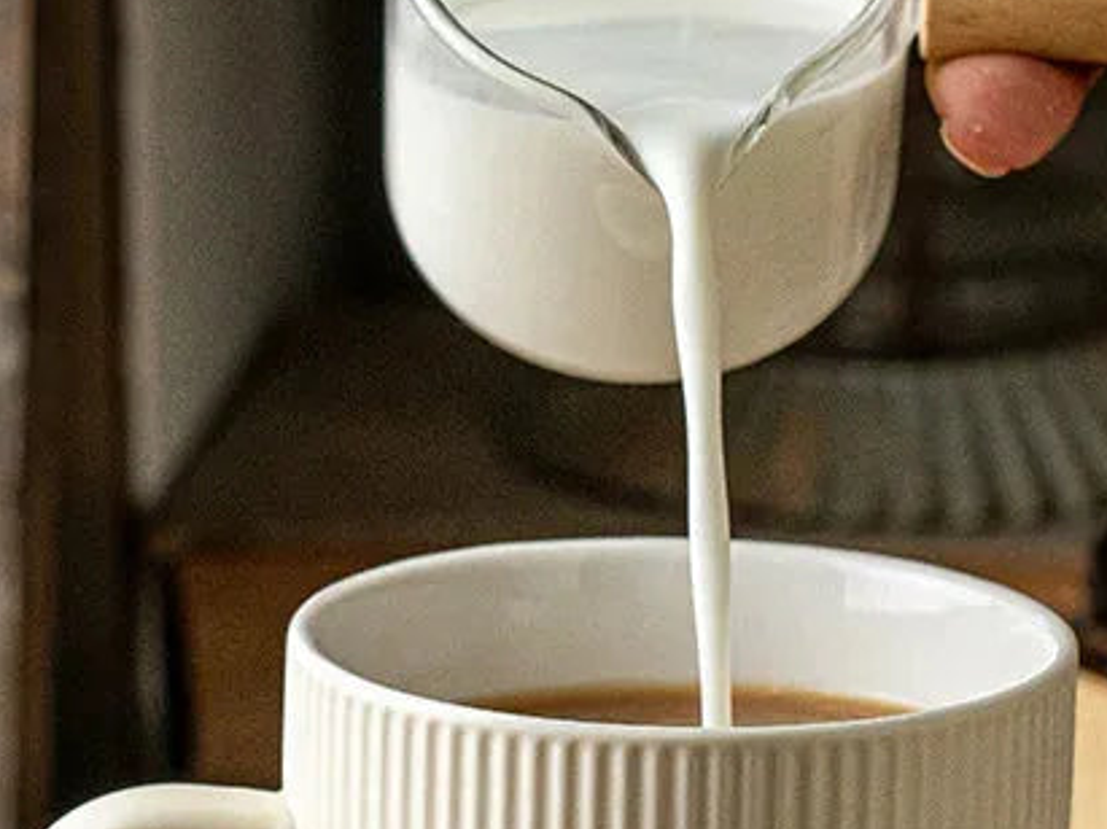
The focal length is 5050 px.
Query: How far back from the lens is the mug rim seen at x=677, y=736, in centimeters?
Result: It's roughly 52.9 centimeters from the lens.
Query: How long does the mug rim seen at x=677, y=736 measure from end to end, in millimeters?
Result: It's 87 millimeters long.
